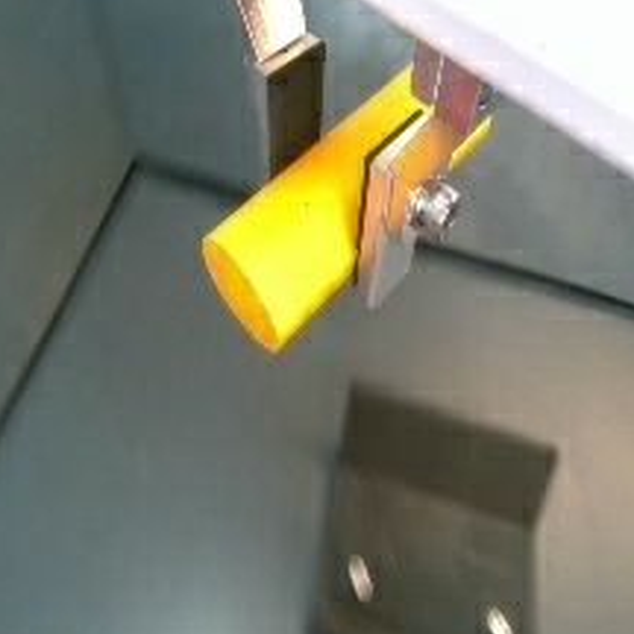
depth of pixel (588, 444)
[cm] 30.2 centimeters.
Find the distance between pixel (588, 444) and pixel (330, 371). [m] 0.172 meters.
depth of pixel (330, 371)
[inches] 12.3 inches.
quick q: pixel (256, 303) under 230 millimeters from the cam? Yes.
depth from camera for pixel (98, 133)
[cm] 34.9 centimeters.
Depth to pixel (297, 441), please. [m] 0.289 meters.
